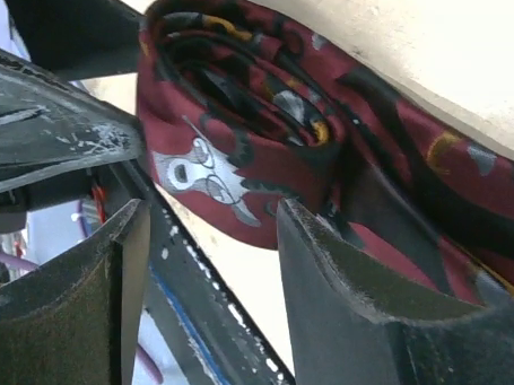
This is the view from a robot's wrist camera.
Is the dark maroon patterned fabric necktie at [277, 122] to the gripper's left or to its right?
right
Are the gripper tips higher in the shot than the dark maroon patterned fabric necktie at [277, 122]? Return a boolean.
false
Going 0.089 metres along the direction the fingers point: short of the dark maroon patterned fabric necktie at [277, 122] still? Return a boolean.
false
